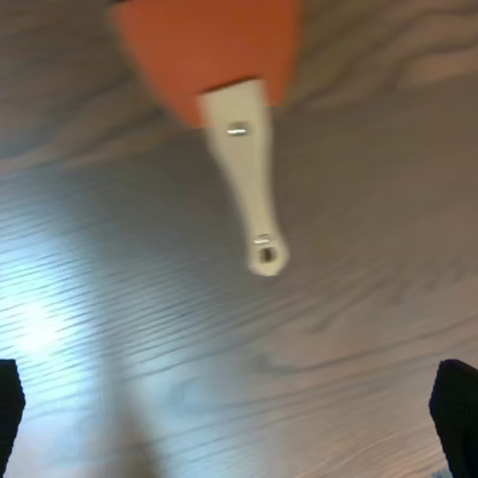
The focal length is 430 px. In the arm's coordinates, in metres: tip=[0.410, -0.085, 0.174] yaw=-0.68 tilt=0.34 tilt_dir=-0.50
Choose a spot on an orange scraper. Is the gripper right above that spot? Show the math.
Orange scraper: at (210, 47)
Spot straight below the gripper: (124, 189)
Offset right in the picture ≈ 0.049 m
Offset up in the picture ≈ 0.078 m
Picture right, in the arm's axes = (cos(yaw), sin(yaw)) = (cos(-0.68), sin(-0.68)) = (0.778, -0.629)
Picture up, in the arm's axes = (-sin(yaw), cos(yaw)) = (0.629, 0.778)
Move = offset right * picture right + offset up * picture up = 0.049 * (0.778, -0.629) + 0.078 * (0.629, 0.778) = (0.087, 0.030) m
Goal = tip + move = (0.410, -0.085) + (0.087, 0.030) = (0.497, -0.055) m
Length of the move = sqrt(0.087^2 + 0.030^2) = 0.092 m
Lined up (within 0.02 m)? 0.092 >= 0.02, so no
